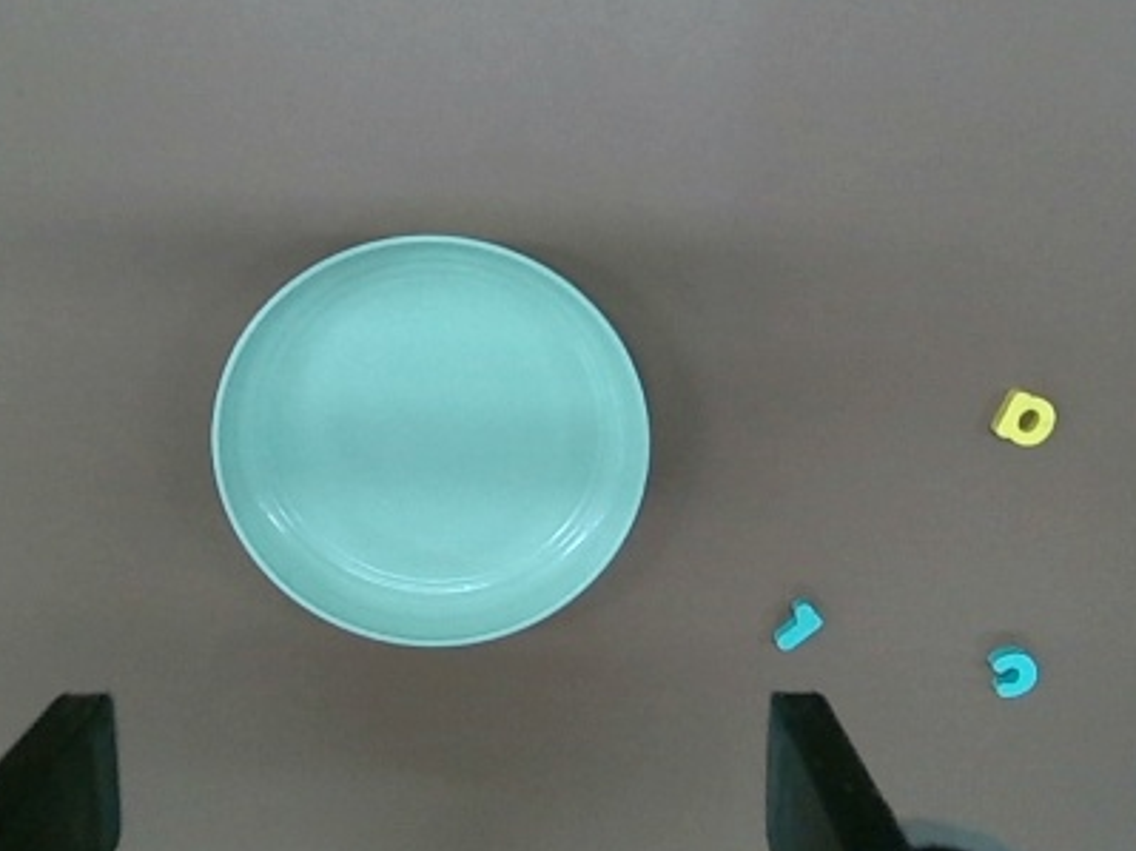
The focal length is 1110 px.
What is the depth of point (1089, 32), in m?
0.486
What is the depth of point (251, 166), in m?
0.495
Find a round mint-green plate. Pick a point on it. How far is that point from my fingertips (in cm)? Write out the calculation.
Where the fingertips would meet: at (446, 716), depth ≈ 16.4 cm
Round mint-green plate: at (434, 442), depth ≈ 52.3 cm
Ahead = object depth - fingertip depth = 52.3 - 16.4 = 35.9 cm
Right of the fingertips ≈ -2.8 cm
Down from the fingertips ≈ 0.5 cm
Distance = sqrt(ahead^2 + right^2 + down^2) = sqrt(35.9^2 + (-2.8)^2 + 0.5^2) = 36.0 cm
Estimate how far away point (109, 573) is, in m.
0.541
